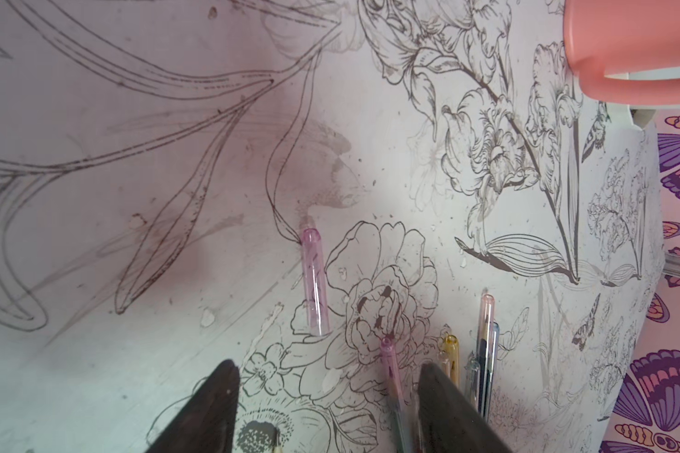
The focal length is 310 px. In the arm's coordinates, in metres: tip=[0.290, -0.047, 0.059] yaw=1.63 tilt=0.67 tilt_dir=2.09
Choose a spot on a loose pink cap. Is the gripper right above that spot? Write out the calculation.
Loose pink cap: at (315, 276)
Where the gripper would land: (264, 308)
Gap right in the picture ≈ 0.025 m
Gap up in the picture ≈ 0.008 m
Picture right, in the arm's axes = (cos(yaw), sin(yaw)) = (cos(1.63), sin(1.63)) = (-0.059, 0.998)
Picture up, in the arm's axes = (-sin(yaw), cos(yaw)) = (-0.998, -0.059)
Move = gap right * picture right + gap up * picture up = 0.025 * (-0.059, 0.998) + 0.008 * (-0.998, -0.059) = (-0.009, 0.024) m
Target = tip + move = (0.290, -0.047) + (-0.009, 0.024) = (0.281, -0.023) m
Distance to move = sqrt((-0.009)^2 + 0.024^2) = 0.026 m
Lined up (within 0.02 m)? 0.026 >= 0.02, so no
